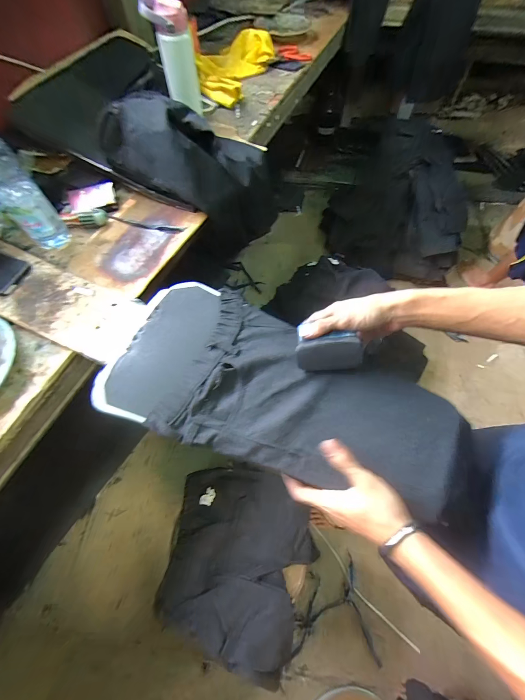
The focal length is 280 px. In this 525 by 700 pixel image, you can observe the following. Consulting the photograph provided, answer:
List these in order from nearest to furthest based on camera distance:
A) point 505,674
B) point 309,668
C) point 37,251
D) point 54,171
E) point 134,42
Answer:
point 505,674
point 37,251
point 54,171
point 134,42
point 309,668

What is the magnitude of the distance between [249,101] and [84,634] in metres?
1.76

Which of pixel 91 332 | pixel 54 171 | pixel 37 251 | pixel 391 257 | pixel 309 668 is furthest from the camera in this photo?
pixel 391 257

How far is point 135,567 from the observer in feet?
3.26

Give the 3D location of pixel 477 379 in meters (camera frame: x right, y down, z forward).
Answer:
(0.982, 0.138, 1.288)

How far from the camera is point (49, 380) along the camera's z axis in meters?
0.46

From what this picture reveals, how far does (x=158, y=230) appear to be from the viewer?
59.4 centimetres

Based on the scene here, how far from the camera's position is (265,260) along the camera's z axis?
5.096 ft

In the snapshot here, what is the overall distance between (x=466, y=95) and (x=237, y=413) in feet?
8.24

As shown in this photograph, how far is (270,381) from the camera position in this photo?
422mm

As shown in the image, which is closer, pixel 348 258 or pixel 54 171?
pixel 54 171

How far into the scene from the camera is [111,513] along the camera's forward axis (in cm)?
104.0

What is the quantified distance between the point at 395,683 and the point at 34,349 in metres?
1.35

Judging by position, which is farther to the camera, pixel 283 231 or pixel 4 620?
pixel 283 231

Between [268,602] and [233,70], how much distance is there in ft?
4.78

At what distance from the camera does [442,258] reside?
1.42 meters

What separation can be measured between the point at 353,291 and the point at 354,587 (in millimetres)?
1033

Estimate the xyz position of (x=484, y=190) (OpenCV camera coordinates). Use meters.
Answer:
(1.373, -0.985, 1.751)

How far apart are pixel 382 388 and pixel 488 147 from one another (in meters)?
2.30

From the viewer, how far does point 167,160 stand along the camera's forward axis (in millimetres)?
554

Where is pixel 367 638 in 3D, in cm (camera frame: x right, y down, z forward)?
(34.3, 94.7, 91.5)

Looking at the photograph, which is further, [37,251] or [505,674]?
[37,251]

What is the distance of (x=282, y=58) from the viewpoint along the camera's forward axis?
0.91m
